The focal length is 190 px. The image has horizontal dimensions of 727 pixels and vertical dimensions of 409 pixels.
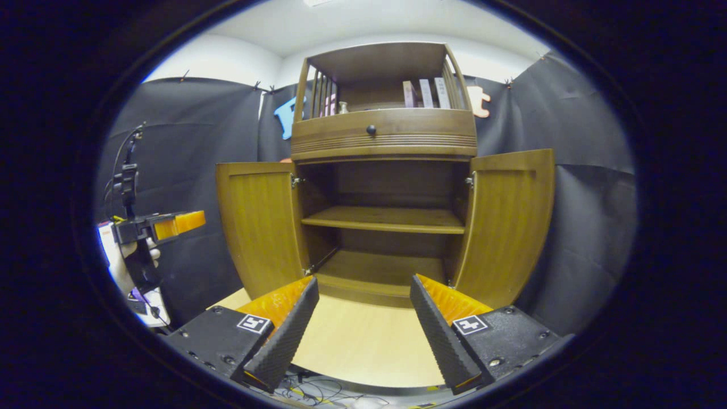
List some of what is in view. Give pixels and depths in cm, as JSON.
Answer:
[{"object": "light wooden floor", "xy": [363, 340], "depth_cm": 43.2}, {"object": "brown wooden shoe cabinet", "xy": [385, 137], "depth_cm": 45.0}]

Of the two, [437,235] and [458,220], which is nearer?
[458,220]

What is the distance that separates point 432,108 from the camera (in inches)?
15.79

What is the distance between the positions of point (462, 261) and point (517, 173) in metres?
0.357

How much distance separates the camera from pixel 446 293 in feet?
0.354

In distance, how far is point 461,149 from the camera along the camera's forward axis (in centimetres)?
40.3

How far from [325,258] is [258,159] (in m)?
0.807

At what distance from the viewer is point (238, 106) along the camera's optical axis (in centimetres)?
73.7

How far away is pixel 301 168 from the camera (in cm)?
57.9

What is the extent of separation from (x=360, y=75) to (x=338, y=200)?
76.9cm

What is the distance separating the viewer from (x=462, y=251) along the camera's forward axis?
1.583 feet

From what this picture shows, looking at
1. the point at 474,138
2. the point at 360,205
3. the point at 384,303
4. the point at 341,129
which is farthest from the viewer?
the point at 360,205

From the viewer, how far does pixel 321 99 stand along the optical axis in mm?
666

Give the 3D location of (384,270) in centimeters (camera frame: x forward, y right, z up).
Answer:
(73.6, 8.3, -30.3)

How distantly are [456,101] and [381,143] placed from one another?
0.380m

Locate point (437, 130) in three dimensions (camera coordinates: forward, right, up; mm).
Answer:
(411, 190, 232)

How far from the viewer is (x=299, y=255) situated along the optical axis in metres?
0.584

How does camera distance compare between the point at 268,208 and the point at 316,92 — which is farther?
the point at 316,92
